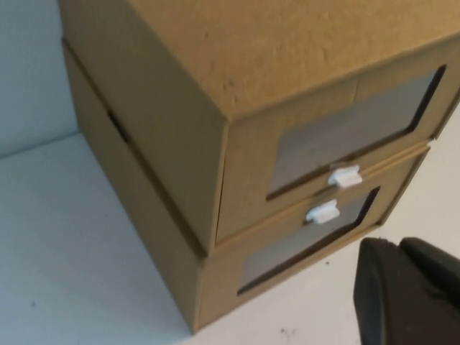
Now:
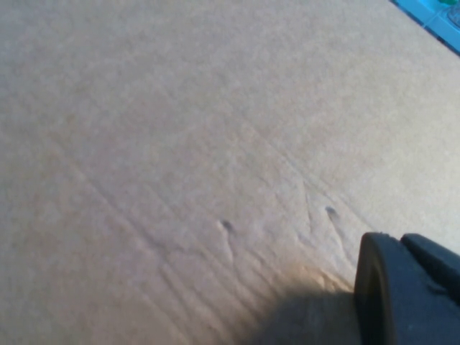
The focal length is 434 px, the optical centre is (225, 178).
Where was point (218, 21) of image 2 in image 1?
out of view
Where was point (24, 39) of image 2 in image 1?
out of view
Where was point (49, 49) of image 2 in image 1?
out of view
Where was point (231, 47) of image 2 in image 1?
out of view
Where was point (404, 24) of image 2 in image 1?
out of view
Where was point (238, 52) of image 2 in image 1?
out of view
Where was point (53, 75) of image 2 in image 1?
out of view
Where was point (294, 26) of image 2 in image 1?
out of view
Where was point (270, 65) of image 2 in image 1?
out of view
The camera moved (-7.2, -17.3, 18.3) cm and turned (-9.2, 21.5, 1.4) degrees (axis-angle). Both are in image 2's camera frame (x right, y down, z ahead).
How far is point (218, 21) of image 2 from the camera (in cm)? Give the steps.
Match in image 1: out of view, so can't triangulate
Estimated depth ≈ 18.0 cm
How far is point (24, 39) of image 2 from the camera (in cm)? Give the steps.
Match in image 1: out of view, so can't triangulate
Estimated depth ≈ 13.5 cm
